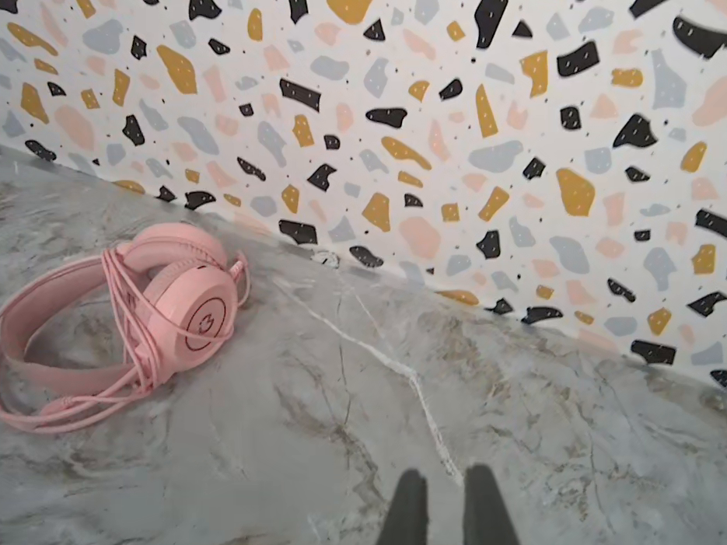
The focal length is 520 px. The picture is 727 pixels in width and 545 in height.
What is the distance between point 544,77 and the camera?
50.6cm

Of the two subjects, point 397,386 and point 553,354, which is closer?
point 397,386

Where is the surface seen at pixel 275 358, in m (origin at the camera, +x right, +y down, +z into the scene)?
(-0.089, 0.082, 0.609)

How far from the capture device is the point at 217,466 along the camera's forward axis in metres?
0.53

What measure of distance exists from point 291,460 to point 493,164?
35.4 cm

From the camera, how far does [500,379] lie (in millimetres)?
610

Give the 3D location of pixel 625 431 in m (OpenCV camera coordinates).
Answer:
(0.295, 0.166, 0.574)

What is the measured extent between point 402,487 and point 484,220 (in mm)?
569

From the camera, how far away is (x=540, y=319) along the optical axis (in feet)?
2.27

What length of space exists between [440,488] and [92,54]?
2.081ft

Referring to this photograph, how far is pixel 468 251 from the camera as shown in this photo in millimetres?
670

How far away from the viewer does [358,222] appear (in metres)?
0.71

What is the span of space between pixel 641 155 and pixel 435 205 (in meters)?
0.25

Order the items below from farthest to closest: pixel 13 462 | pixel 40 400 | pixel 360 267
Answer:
pixel 360 267 > pixel 40 400 > pixel 13 462

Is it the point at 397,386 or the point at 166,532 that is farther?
the point at 397,386

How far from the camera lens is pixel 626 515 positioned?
0.51m

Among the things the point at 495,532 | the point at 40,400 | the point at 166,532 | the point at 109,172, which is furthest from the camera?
the point at 109,172

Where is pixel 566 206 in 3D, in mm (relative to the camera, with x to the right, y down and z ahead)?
(240, -72, 582)

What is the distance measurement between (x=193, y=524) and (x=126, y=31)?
0.52 metres

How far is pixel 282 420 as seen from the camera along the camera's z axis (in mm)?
559

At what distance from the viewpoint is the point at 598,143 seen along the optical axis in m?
0.53

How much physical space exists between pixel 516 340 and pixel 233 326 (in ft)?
1.09

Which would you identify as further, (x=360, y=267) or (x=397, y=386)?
(x=360, y=267)
